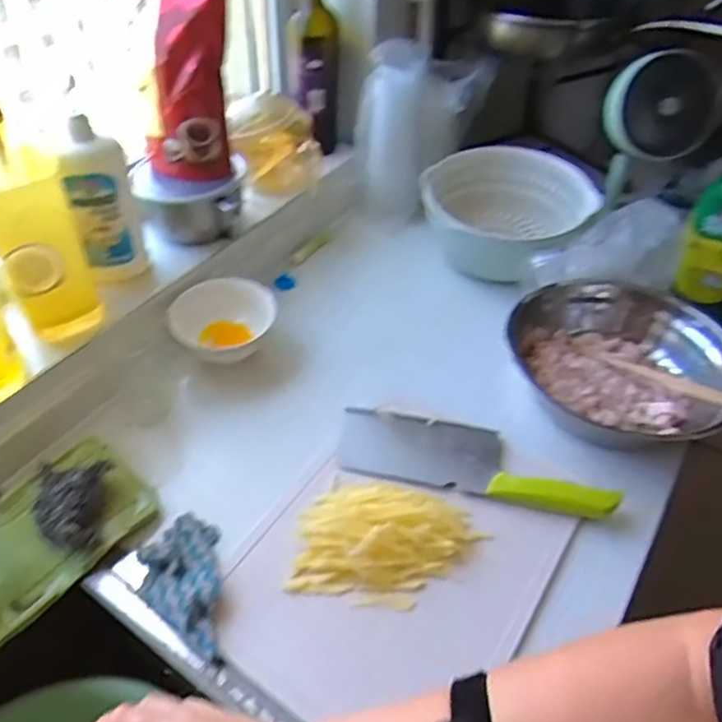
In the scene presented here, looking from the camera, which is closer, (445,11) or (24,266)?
(24,266)

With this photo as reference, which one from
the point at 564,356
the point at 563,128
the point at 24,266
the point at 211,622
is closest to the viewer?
the point at 211,622

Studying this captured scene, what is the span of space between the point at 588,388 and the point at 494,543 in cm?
24.2

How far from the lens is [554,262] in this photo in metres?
0.806

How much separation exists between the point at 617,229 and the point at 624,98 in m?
0.205

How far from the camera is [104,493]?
0.623 metres

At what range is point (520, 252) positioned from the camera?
2.800 feet

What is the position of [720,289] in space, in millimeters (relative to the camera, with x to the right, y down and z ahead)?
(454, -91, 847)

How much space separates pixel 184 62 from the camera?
27.59 inches

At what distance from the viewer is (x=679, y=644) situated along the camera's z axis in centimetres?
32.9

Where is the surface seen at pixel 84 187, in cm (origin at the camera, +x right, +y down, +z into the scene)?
(-31.1, -19.6, 69.4)

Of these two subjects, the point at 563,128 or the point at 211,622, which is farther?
the point at 563,128

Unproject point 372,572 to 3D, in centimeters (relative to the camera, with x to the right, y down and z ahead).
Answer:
(0.9, 19.1, 58.7)

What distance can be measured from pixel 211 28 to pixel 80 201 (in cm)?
24.2

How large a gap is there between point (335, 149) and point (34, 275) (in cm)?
57.7

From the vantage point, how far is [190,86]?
71.5cm

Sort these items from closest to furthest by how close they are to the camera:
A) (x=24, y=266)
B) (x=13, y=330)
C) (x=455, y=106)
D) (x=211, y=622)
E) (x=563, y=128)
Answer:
(x=211, y=622) → (x=24, y=266) → (x=13, y=330) → (x=455, y=106) → (x=563, y=128)

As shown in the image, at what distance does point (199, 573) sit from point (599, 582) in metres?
0.374

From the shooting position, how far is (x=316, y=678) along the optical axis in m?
0.532

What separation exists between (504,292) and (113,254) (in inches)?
21.01

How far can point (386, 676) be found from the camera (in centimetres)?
54.0

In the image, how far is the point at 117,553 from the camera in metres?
0.614

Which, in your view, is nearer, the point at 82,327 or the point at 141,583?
the point at 141,583
